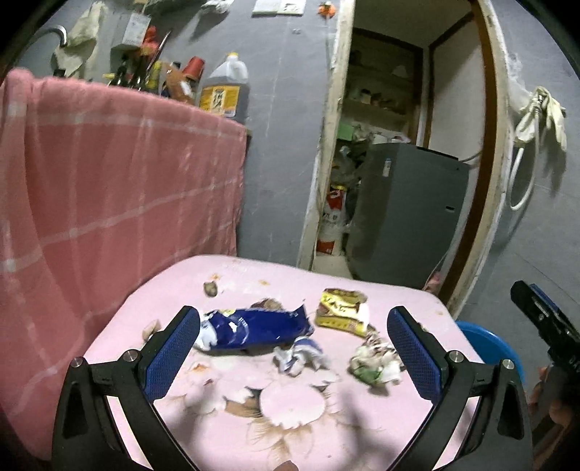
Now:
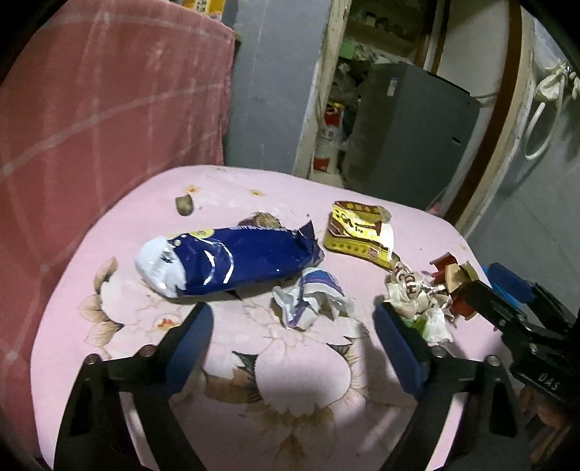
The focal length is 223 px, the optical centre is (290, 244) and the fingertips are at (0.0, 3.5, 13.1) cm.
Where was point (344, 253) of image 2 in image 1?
[330, 327]
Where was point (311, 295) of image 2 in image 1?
[297, 352]
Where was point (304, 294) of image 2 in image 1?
[294, 352]
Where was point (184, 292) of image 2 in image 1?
[215, 347]
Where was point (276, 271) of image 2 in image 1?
[277, 338]
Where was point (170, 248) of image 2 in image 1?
[206, 319]
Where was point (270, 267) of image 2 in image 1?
[273, 335]
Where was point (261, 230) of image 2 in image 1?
[267, 311]
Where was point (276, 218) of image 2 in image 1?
[279, 302]
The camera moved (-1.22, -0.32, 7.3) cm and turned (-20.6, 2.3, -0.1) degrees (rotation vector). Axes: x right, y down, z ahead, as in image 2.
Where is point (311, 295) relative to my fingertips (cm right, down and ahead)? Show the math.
Same point in image 1: (297, 352)
Lens distortion: too large to triangulate
Depth ≈ 12.1 cm
Right of the camera = (x - centre x) · depth / focal length = (311 - 290) · 12.1 / 223 = 1.1 cm
Down from the camera = (y - centre y) · depth / focal length = (295 - 244) · 12.1 / 223 = 2.8 cm
Offset = (right, down, depth) - fingertips = (1.1, 2.8, 12.1) - (0.0, 3.5, 13.1) = (1.1, -0.7, -1.0) cm
Would the fingertips close on that exact spot? yes
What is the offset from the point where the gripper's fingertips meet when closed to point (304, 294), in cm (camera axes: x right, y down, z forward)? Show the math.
Same point in image 1: (294, 352)
Lens distortion: too large to triangulate
Depth ≈ 12.1 cm
Right of the camera = (x - centre x) · depth / focal length = (304 - 290) · 12.1 / 223 = 0.8 cm
Down from the camera = (y - centre y) · depth / focal length = (294 - 244) · 12.1 / 223 = 2.7 cm
Offset = (right, down, depth) - fingertips = (0.8, 2.7, 12.1) - (0.0, 3.5, 13.1) = (0.8, -0.8, -1.0) cm
Would the fingertips close on that exact spot? yes
